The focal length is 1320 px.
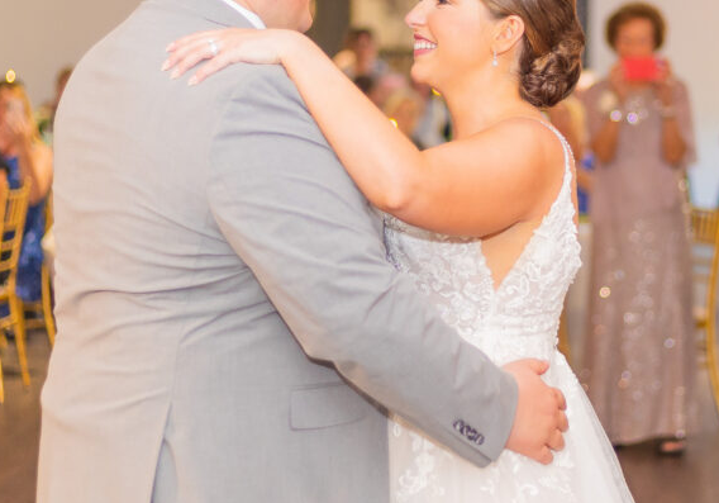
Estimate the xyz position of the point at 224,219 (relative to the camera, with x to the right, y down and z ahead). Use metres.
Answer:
(-0.16, -0.04, 1.53)

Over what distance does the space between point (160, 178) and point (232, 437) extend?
327 mm

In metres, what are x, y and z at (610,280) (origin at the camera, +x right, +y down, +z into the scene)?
(1.01, 0.12, 5.29)

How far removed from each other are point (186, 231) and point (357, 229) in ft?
0.68

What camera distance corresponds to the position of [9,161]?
22.9 feet

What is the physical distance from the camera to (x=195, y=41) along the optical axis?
5.24ft

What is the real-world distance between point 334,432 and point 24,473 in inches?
139

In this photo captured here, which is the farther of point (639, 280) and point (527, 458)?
point (639, 280)

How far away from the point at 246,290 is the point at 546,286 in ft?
2.02

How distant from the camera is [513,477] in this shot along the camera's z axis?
1.98 m

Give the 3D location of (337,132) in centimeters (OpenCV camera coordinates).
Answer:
(-3, -15, 163)

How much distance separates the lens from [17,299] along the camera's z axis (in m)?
6.62

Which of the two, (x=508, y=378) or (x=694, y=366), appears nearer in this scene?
(x=508, y=378)

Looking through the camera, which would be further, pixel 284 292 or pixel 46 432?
pixel 46 432

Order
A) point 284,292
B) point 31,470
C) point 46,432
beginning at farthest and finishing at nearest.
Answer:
point 31,470 > point 46,432 > point 284,292

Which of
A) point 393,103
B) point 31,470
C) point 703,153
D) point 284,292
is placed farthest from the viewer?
point 703,153

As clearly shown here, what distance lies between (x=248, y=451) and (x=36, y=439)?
4.07 m

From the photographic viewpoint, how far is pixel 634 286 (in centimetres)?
524

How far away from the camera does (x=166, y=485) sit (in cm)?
164

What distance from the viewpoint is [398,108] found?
23.4 feet

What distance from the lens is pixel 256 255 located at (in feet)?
5.01

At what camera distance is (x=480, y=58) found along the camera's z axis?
207cm

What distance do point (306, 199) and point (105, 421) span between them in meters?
0.39
